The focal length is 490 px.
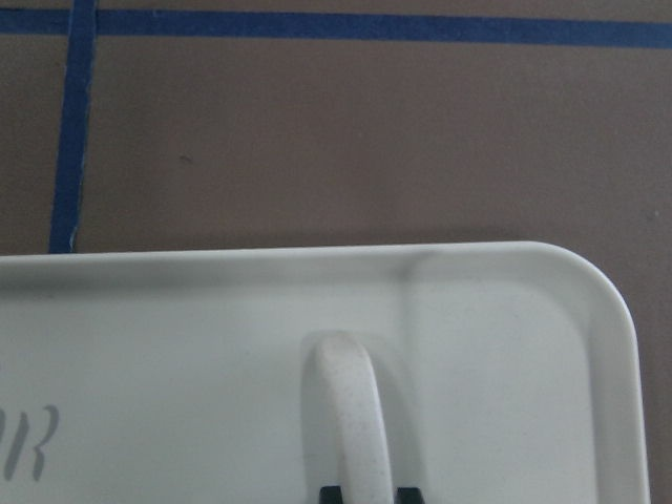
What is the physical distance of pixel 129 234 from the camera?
0.562ft

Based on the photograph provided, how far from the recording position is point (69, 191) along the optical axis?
0.567 feet

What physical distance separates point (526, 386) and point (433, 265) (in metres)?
0.051

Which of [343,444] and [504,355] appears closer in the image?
[343,444]

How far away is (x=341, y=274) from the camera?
0.166 meters

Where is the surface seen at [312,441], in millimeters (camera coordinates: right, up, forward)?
(-8, -62, 160)

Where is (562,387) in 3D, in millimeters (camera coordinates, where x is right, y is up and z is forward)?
(76, -45, 163)

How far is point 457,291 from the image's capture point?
166 mm

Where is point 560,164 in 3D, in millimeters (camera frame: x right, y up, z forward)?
(80, 32, 173)

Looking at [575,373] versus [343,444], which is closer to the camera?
[343,444]

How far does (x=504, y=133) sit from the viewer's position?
175 millimetres

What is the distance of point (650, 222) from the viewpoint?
0.561ft

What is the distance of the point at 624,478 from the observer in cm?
16.0

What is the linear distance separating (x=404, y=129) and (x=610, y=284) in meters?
0.088

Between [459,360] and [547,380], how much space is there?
0.030 metres

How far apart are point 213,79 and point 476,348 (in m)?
0.133

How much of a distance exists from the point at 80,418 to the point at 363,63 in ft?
0.513

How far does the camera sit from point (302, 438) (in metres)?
0.160

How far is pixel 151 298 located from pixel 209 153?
0.055m

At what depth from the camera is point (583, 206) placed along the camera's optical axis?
17.2cm
